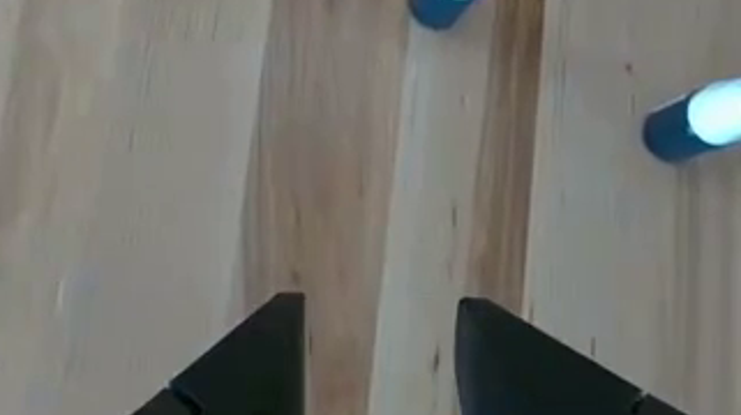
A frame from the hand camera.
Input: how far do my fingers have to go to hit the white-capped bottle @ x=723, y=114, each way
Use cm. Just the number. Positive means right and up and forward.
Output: (10.3, 0.8, 11.3)
